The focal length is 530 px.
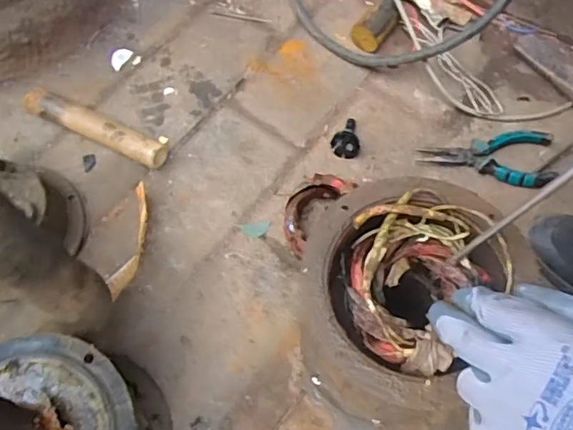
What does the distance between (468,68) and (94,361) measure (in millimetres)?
584

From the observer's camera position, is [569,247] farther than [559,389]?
Yes

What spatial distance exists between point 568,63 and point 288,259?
0.459 meters

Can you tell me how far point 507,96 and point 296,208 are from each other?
0.324m

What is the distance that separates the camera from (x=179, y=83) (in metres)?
0.694

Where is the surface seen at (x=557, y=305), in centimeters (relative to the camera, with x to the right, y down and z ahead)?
(16.8, 5.6, 33.0)

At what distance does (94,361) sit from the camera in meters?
0.419

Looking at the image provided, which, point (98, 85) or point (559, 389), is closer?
point (559, 389)

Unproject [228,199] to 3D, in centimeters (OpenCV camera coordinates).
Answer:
(-6.7, -1.8, 62.1)

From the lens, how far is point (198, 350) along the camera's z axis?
548mm

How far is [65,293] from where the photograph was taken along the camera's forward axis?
0.420 m

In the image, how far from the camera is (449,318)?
1.122ft

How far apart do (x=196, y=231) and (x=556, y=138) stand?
1.466 feet

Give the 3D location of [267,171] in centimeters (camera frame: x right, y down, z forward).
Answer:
(-2.3, -5.3, 64.0)

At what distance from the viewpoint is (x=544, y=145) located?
25.65 inches

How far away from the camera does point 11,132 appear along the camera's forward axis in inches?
26.13

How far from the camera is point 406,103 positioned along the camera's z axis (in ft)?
2.235

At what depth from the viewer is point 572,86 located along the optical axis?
669 millimetres

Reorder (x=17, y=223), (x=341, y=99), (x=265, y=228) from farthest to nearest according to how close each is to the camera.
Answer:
1. (x=341, y=99)
2. (x=265, y=228)
3. (x=17, y=223)

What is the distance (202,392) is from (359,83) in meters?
0.422

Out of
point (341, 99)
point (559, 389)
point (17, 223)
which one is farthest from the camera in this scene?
point (341, 99)

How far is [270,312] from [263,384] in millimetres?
74

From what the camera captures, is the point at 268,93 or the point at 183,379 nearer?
the point at 183,379
